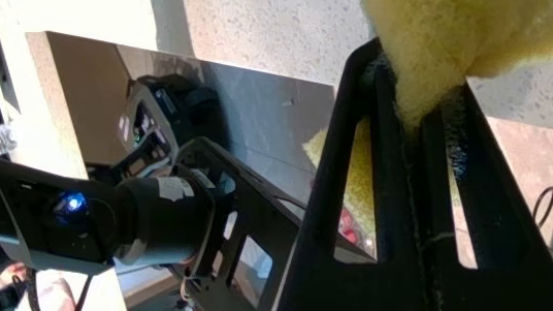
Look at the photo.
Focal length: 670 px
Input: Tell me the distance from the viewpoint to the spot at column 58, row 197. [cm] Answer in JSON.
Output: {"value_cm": 58.8}
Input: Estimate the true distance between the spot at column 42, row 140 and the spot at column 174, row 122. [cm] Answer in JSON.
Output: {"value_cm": 126.5}
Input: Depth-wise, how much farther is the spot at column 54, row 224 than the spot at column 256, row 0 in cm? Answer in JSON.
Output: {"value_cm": 8.4}
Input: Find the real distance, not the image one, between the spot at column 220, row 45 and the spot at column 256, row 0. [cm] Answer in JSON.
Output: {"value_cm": 8.4}
